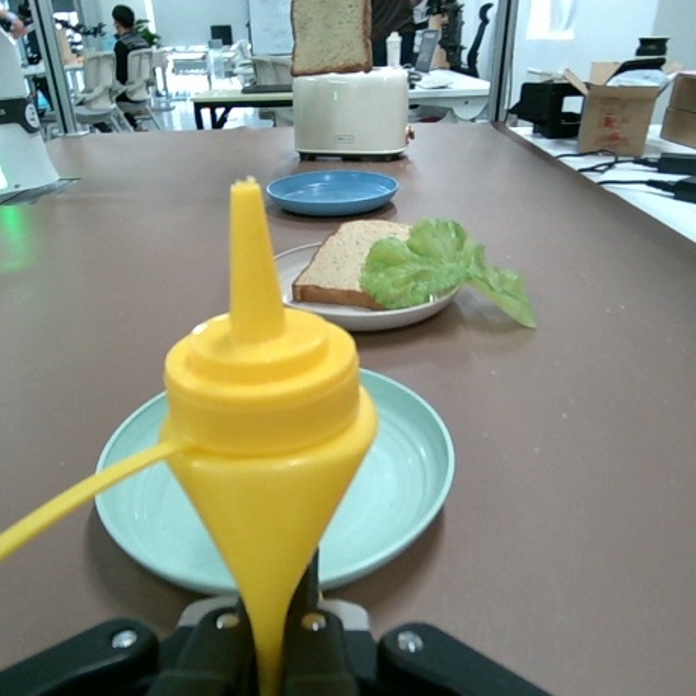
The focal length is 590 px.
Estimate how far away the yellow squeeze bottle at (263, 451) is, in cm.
11.6
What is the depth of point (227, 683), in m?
0.094
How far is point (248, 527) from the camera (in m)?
0.112
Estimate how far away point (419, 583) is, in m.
0.281
